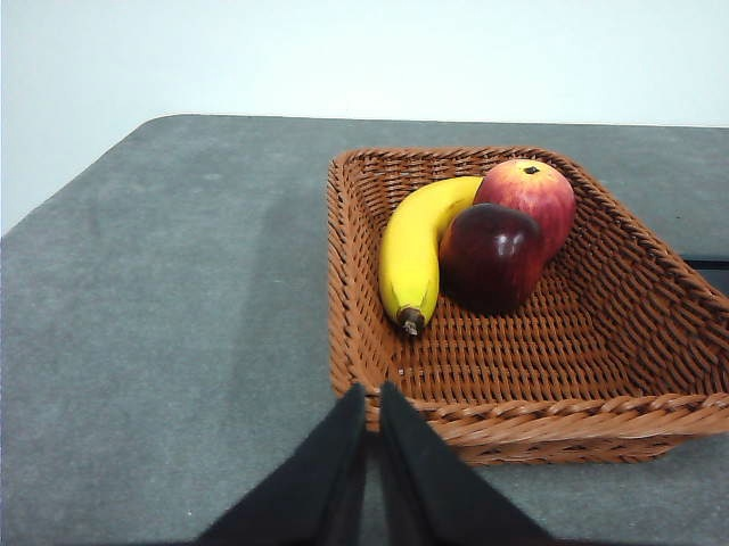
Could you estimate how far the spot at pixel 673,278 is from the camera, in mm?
Roughly 278 mm.

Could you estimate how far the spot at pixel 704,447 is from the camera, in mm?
Roughly 257 mm.

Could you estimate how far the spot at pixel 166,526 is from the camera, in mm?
Roughly 215 mm.

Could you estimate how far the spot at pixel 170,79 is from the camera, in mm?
Roughly 674 mm.

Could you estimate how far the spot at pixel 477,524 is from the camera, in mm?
Roughly 69 mm.

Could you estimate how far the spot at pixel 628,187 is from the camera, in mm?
Roughly 534 mm.

